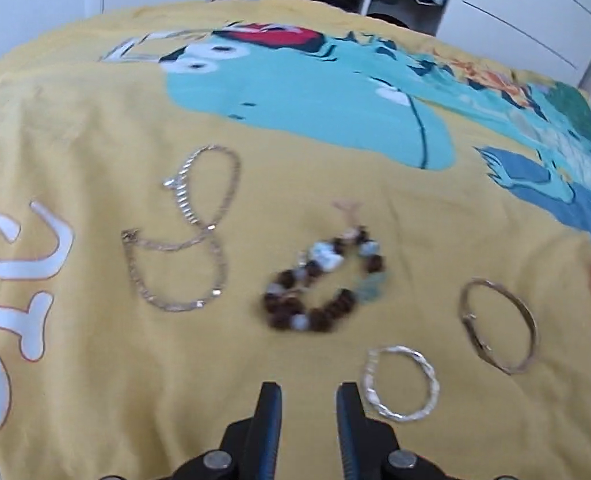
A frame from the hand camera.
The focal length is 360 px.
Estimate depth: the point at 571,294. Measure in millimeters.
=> Roughly 228 mm.
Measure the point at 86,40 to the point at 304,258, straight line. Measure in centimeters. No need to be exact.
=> It comes to 61 cm.
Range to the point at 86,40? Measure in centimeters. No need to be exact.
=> Somewhere near 48 cm.
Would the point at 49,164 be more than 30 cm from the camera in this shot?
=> No.
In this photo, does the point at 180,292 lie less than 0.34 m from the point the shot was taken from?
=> Yes.
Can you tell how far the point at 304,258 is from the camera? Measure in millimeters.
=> 198 mm, roughly.
